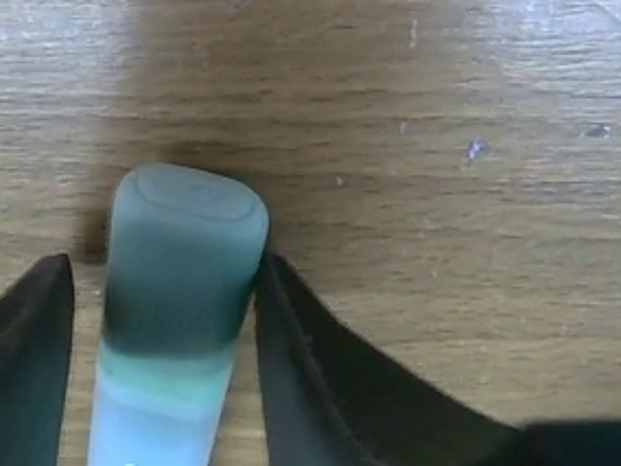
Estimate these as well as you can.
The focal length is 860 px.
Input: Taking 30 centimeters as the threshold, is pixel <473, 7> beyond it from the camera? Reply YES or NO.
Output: NO
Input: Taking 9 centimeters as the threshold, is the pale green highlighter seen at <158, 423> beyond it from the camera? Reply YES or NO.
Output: YES
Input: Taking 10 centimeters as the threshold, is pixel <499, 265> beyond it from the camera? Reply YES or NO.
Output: YES
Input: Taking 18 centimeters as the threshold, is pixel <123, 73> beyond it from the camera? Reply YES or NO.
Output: NO
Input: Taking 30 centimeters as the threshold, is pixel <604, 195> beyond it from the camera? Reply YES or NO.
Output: NO
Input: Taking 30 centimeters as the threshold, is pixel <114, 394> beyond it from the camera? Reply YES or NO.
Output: NO
